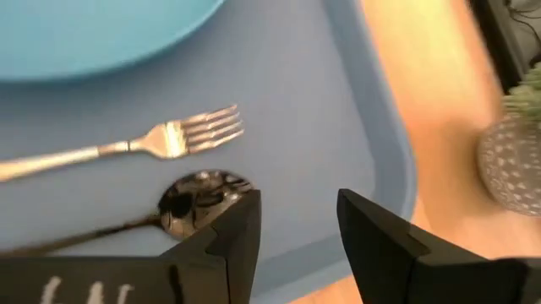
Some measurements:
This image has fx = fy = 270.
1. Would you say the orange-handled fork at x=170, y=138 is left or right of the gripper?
left
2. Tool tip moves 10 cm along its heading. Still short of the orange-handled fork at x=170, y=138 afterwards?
No
